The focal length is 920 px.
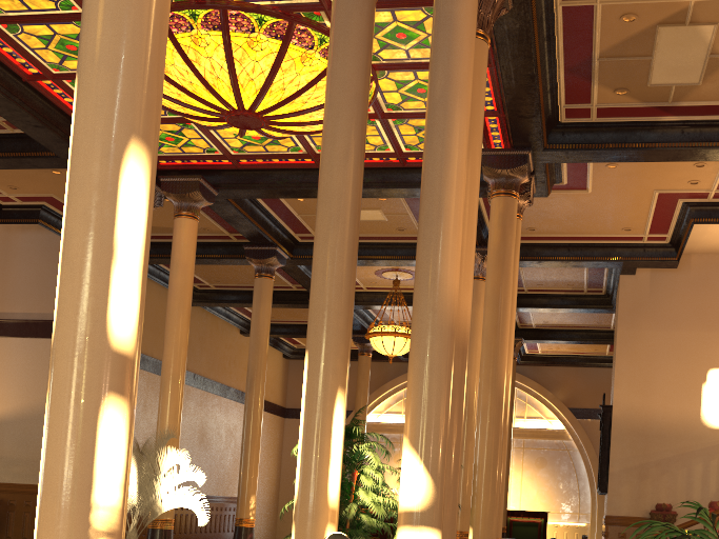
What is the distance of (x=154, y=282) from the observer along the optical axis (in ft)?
69.7

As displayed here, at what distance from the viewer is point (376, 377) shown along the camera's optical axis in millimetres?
29560

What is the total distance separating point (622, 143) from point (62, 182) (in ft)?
29.4

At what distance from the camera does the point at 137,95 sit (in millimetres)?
4037

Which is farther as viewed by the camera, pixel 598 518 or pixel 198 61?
pixel 598 518

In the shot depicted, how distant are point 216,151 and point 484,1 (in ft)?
20.5

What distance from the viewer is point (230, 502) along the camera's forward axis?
25.2 m

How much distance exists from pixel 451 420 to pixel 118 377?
14.0 feet

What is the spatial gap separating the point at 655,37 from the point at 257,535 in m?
21.2

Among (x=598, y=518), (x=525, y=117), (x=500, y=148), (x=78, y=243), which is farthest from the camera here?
(x=598, y=518)

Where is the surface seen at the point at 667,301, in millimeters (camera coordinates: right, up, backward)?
(5778, -571, -17071)

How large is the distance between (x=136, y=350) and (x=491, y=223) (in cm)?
871

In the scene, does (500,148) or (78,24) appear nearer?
(78,24)

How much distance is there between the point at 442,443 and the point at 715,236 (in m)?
11.1

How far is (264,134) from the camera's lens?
38.2 ft

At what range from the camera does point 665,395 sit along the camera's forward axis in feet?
54.5

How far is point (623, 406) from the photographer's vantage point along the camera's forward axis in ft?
54.9

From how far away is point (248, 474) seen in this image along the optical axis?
1634 centimetres

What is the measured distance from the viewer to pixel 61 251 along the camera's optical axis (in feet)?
12.9

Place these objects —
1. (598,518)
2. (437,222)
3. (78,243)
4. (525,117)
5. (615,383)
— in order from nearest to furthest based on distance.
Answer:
1. (78,243)
2. (437,222)
3. (525,117)
4. (615,383)
5. (598,518)

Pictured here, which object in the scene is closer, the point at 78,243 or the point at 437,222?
the point at 78,243

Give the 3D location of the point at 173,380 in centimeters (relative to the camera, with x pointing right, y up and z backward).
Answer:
(-269, -161, -1344)

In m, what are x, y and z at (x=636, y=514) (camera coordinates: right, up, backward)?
(5.17, -4.44, -16.15)
